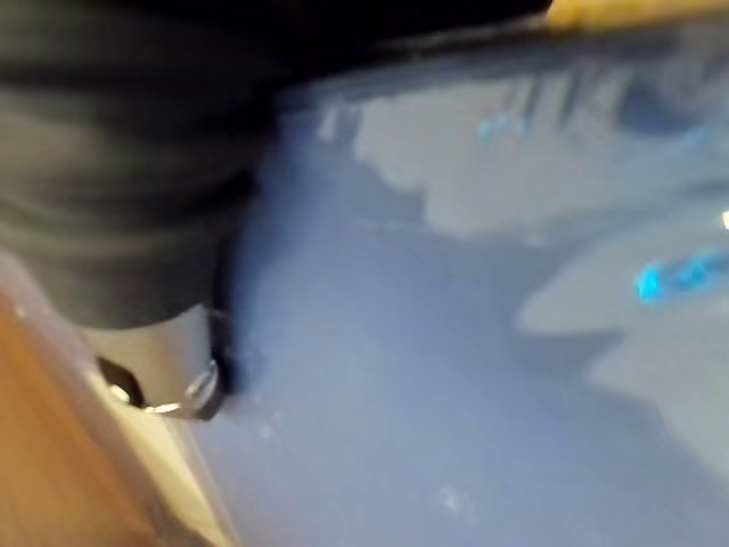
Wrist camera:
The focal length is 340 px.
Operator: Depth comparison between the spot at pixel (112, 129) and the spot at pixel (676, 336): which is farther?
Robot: The more distant is the spot at pixel (676, 336).
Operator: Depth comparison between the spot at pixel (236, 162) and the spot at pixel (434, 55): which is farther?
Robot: The more distant is the spot at pixel (236, 162).
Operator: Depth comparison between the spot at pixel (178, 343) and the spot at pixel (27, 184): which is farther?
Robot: The more distant is the spot at pixel (178, 343).
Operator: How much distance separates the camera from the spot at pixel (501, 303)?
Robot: 111 millimetres, roughly.
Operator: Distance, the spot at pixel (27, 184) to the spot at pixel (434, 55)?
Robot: Approximately 93 millimetres.
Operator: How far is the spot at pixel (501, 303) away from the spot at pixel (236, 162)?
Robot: They're about 90 millimetres apart.
